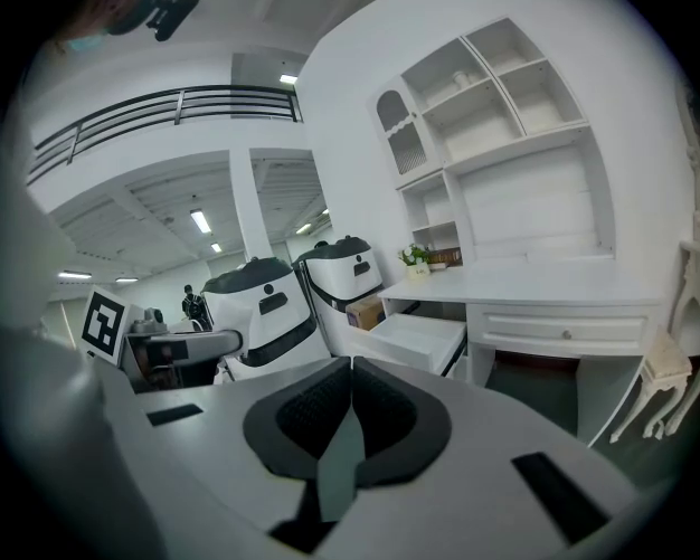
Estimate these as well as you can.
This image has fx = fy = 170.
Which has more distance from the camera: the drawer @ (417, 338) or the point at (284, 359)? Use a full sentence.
In terms of distance to the camera, between the point at (284, 359) and the drawer @ (417, 338) the larger belongs to the point at (284, 359).
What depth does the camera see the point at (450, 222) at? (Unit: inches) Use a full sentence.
The point at (450, 222) appears at a camera distance of 29.1 inches.
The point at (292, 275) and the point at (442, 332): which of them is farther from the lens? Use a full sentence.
When the point at (292, 275) and the point at (442, 332) are compared by camera distance, the farther is the point at (292, 275).
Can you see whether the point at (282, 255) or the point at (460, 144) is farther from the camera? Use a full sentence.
Of the point at (282, 255) and the point at (460, 144), the camera is farther from the point at (282, 255).
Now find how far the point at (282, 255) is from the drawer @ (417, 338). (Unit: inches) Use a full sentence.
The Euclidean distance from the drawer @ (417, 338) to the point at (282, 255) measures 212.9 inches.
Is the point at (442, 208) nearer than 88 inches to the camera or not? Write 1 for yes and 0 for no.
1
